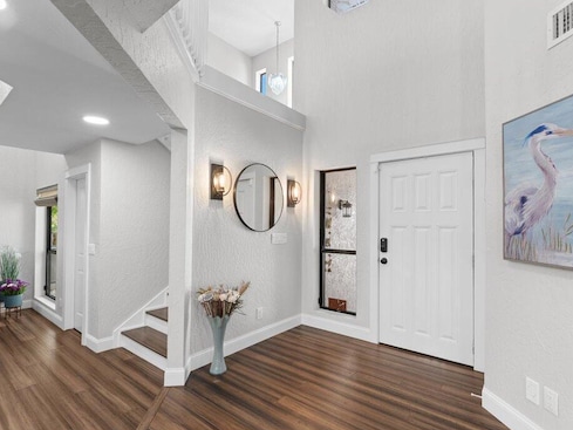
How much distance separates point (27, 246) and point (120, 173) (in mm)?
3319

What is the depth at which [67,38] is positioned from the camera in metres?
1.75

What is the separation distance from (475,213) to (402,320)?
1.27 meters

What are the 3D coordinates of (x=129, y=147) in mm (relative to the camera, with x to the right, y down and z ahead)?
(-1847, -800, 3898)

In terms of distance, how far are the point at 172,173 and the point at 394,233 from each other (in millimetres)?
2224

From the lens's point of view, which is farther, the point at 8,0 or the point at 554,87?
the point at 554,87

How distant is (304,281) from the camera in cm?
400

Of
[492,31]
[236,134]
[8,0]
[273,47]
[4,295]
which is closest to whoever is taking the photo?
[8,0]

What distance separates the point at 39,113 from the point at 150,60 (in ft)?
6.05

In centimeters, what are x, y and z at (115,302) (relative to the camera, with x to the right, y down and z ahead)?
(-193, 100, 370)

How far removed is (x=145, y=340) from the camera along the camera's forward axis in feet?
11.4

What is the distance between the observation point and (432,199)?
306cm

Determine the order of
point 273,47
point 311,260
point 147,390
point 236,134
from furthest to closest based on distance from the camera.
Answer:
point 273,47 → point 311,260 → point 236,134 → point 147,390

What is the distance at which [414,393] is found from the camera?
7.75 ft

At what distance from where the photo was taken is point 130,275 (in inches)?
152

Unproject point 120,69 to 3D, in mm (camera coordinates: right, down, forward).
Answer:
(-830, -727, 1664)

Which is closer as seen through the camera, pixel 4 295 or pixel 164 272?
pixel 164 272

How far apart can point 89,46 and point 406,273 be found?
3.09 m

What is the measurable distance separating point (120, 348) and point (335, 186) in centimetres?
310

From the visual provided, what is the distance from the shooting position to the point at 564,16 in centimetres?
170

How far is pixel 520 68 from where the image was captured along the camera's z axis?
1970mm

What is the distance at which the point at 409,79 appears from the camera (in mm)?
3276

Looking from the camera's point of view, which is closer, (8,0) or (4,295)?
(8,0)
